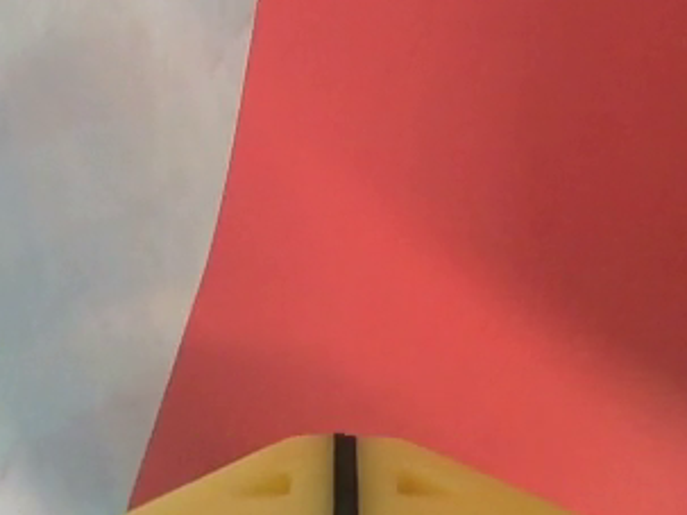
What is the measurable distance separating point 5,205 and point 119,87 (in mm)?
59

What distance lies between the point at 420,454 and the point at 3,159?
150 millimetres

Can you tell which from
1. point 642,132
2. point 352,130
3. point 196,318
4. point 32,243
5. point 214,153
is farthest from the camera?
point 32,243

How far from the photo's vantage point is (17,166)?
0.657 ft

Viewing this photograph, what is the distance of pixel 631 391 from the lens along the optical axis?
12.5 centimetres

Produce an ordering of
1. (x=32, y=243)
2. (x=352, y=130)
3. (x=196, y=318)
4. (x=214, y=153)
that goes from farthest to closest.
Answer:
(x=32, y=243) → (x=196, y=318) → (x=214, y=153) → (x=352, y=130)

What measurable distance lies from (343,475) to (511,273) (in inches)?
2.21

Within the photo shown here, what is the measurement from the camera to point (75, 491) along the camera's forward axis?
0.23m

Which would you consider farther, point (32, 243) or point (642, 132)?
point (32, 243)

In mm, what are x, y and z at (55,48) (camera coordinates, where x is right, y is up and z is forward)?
(-58, 42, 176)

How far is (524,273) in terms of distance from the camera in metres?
0.13

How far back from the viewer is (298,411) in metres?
0.17

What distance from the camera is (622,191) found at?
0.384 feet

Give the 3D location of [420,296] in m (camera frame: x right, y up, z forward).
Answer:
(0.012, -0.006, 0.140)

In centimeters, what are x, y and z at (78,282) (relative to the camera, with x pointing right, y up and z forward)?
(-5.9, -0.5, 20.1)

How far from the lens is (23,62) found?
0.18m

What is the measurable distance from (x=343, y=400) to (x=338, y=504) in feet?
0.27

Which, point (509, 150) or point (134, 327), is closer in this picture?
point (509, 150)

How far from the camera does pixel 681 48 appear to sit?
0.11 meters

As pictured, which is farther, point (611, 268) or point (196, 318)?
point (196, 318)

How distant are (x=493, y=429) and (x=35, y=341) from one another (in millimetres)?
128

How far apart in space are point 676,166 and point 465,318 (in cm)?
4.0

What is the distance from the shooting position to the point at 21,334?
22.6 cm
